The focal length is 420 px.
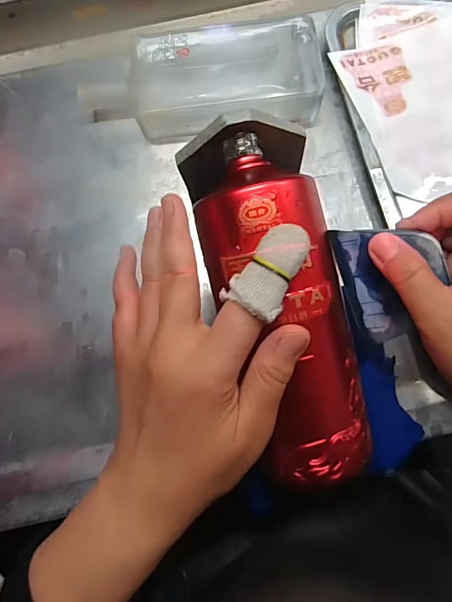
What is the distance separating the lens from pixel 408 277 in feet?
0.75

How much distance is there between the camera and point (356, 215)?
36.8cm

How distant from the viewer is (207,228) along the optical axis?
0.26m

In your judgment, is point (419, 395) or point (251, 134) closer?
point (251, 134)

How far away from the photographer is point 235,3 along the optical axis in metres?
0.43

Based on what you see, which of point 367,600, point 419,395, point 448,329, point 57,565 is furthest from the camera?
point 419,395

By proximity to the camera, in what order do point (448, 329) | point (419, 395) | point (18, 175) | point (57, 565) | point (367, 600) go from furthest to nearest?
1. point (18, 175)
2. point (419, 395)
3. point (367, 600)
4. point (57, 565)
5. point (448, 329)

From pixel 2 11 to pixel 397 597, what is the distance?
1.926 ft

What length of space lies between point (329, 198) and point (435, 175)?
9.9 centimetres

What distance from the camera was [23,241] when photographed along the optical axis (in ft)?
1.30

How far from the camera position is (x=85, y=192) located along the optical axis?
1.306ft

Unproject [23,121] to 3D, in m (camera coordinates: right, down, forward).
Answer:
(-0.213, -0.193, 0.413)

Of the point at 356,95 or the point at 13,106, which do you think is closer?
the point at 356,95

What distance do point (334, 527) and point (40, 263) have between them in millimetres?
327

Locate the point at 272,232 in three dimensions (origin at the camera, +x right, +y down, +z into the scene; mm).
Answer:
(26, -41, 227)

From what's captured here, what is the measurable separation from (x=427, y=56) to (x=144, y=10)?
307 millimetres

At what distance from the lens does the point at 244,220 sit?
0.23m

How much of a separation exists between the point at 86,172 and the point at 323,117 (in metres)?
0.24

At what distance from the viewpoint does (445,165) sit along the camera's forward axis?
14.36 inches

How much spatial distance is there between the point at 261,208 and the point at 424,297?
0.10m

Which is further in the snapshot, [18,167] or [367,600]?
[18,167]

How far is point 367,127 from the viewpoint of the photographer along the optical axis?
1.180 feet

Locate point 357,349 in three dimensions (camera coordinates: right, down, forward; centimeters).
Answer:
(8.6, 2.7, 28.0)
